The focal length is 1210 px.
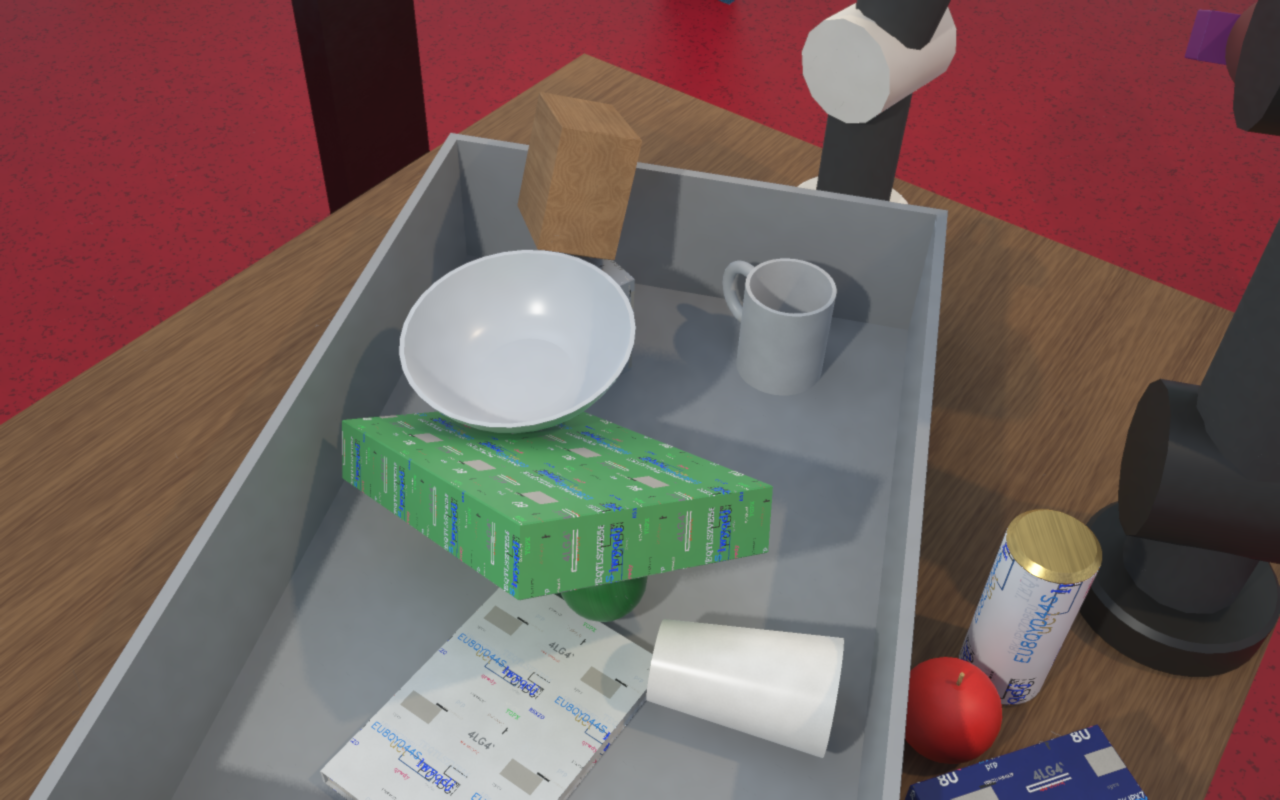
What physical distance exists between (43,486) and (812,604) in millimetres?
547

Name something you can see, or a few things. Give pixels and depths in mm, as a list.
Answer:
- mug (776, 336): 904 mm
- cup (750, 680): 688 mm

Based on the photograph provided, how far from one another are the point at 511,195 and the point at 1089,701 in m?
0.58

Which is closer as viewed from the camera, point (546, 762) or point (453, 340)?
point (546, 762)

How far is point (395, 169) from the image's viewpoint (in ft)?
6.82

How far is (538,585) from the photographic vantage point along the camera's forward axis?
0.61 m

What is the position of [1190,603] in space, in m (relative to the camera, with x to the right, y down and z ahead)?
(0.347, 0.128, 0.763)

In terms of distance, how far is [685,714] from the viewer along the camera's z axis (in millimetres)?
743

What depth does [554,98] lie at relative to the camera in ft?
2.97

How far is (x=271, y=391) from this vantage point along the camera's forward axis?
935 millimetres

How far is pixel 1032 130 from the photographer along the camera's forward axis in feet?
8.64

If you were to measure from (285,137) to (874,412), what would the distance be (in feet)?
6.30

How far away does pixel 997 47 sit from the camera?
2.89 metres

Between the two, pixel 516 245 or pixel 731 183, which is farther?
pixel 516 245

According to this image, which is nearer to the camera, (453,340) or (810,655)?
(810,655)

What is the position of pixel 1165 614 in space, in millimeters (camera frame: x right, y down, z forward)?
(334, 136, 768)

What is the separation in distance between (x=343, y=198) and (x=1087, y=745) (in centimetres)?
164.4

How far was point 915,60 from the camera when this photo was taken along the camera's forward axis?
933mm
